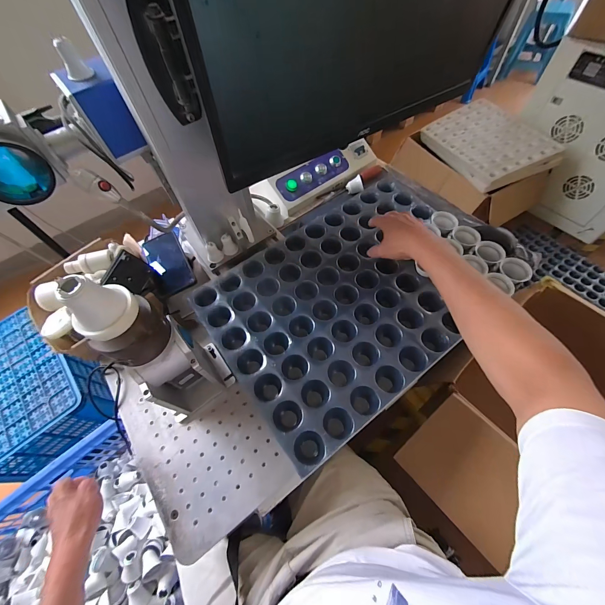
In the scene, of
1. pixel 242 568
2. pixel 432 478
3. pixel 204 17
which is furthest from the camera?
pixel 432 478

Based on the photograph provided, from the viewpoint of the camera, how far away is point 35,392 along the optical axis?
1.029 meters

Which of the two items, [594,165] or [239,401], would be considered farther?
[594,165]

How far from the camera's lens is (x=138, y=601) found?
705 mm

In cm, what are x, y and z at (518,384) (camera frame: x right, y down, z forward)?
(24.4, 9.3, 32.6)

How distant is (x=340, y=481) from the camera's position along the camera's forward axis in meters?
0.517

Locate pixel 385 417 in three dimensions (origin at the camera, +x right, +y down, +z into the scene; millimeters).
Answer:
(407, 568, 1405)

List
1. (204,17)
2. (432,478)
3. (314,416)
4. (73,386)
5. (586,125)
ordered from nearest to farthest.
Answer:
(204,17), (314,416), (432,478), (73,386), (586,125)

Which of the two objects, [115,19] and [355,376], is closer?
[115,19]

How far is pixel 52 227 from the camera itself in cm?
139.1

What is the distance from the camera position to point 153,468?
0.459m

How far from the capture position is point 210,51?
27.9cm

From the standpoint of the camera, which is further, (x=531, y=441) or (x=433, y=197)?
(x=433, y=197)

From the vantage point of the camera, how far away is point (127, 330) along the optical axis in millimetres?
310

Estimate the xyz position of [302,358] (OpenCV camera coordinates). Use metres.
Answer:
(-0.001, 0.096, 0.480)

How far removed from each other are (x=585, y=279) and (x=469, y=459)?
152.3 centimetres

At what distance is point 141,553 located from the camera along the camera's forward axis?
2.441 feet

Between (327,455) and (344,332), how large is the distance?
210 mm

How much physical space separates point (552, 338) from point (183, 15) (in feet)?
1.607

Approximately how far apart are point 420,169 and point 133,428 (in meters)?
1.811

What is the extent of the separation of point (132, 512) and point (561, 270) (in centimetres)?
212.7

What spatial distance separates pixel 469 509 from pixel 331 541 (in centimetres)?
27.1

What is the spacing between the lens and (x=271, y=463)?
45.6 centimetres
